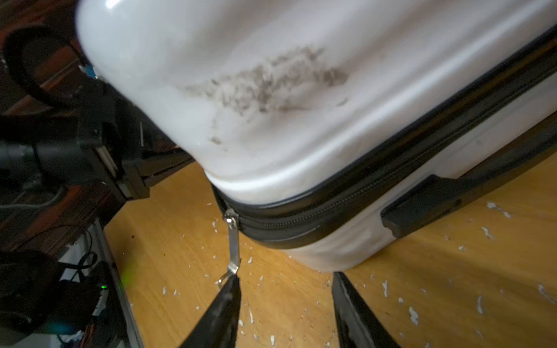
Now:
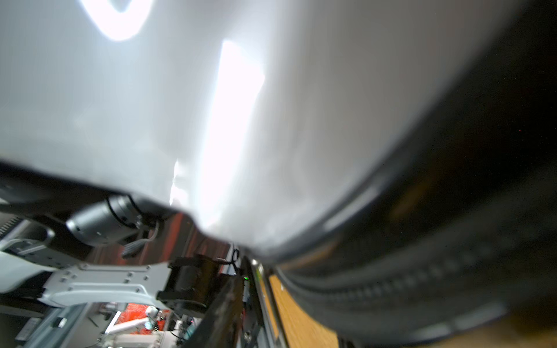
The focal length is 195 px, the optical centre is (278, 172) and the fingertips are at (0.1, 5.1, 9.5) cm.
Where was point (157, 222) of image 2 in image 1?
[60, 189]
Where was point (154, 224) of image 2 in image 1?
[56, 190]
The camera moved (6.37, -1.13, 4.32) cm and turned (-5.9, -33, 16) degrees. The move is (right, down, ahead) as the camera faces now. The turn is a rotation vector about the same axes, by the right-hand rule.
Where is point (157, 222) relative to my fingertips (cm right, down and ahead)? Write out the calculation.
In image 1: (60, 189)
Lens distortion: small
Corrected for the turn = (60, 189) rotated by (5.9, 33, -16) degrees = (231, 195)
Parallax in x = 231 - 157 = 74 px
Pixels from centre = 231 - 278 = -47 px
Depth = (focal length * move right - pixels from centre * move ahead) / parallax = (195 * 6.37 - (-47) * 4.32) / 74 = (1242.15 - (-203.04)) / 74 = 1445.19 / 74 = 19.5 cm
Right of the camera ≈ -12.1 cm
Down from the camera ≈ 4.7 cm
From the fingertips = (right, down, depth) - fingertips = (-12.1, 4.7, 19.5) - (0.1, 5.1, 9.5) = (-12.2, -0.4, 10.0) cm
Between the fingers? no
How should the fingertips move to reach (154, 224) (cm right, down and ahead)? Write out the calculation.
In image 1: (56, 190)
Lens distortion: small
Corrected for the turn = (56, 190) rotated by (5.9, 33, -16) degrees = (229, 196)
Parallax in x = 229 - 154 = 75 px
Pixels from centre = 229 - 278 = -49 px
Depth = (focal length * move right - pixels from centre * move ahead) / parallax = (195 * 6.37 - (-49) * 4.32) / 75 = (1242.15 - (-211.68)) / 75 = 1453.83 / 75 = 19.4 cm
Right of the camera ≈ -12.4 cm
Down from the camera ≈ 4.8 cm
From the fingertips = (right, down, depth) - fingertips = (-12.4, 4.8, 19.4) - (0.1, 5.1, 9.5) = (-12.5, -0.3, 9.9) cm
Between the fingers? no
